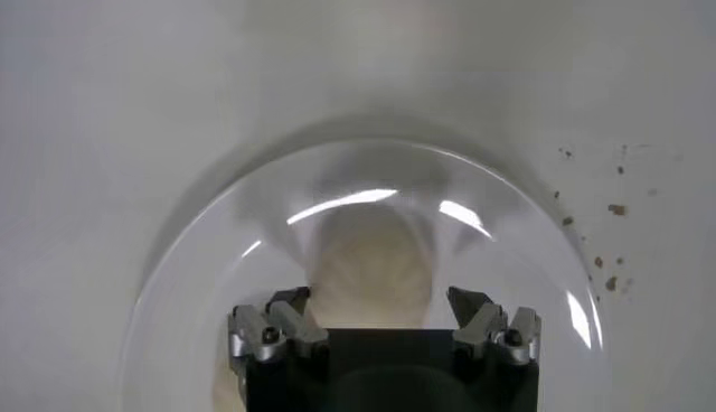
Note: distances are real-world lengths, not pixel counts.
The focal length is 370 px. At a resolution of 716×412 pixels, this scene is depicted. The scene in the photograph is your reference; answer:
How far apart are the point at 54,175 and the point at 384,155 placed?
0.21 m

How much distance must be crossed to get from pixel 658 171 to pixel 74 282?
16.62 inches

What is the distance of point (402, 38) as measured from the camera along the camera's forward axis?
0.25 meters

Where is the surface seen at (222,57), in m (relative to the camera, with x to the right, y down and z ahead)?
(-0.092, -0.099, 0.241)

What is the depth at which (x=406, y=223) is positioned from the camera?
9.63 inches

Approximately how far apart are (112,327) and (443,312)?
227mm

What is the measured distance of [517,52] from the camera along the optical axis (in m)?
0.26

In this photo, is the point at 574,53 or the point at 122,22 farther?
the point at 574,53

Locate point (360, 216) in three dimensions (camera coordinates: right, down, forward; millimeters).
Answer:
(-1, 6, 241)

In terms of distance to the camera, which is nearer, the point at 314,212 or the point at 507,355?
the point at 507,355

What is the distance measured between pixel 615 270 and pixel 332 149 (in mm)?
233

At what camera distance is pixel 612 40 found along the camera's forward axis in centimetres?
26.7

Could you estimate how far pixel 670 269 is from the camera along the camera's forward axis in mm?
281

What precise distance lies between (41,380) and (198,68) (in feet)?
0.74

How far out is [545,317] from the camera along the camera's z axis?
0.26 m

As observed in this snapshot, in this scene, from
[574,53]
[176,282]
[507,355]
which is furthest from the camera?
[574,53]

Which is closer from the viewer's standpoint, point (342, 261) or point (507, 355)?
point (507, 355)

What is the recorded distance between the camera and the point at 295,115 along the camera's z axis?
0.25 metres

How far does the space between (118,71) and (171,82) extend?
3.4cm

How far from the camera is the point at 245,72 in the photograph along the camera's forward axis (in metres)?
0.24

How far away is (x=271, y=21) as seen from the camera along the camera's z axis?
242mm

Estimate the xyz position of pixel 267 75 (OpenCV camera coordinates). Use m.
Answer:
(-0.063, -0.088, 0.244)

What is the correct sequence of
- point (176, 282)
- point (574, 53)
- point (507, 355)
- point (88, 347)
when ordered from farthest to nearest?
point (574, 53) > point (88, 347) > point (176, 282) > point (507, 355)
